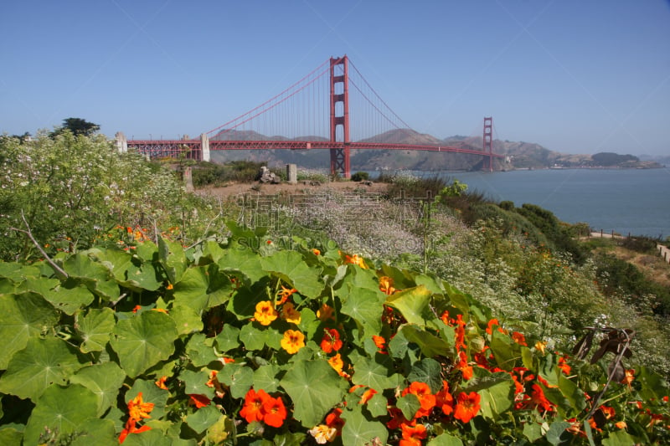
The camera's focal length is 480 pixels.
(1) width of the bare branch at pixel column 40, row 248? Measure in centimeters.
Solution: 0.9 centimeters
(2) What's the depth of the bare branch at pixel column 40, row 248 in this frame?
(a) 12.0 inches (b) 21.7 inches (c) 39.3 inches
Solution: c
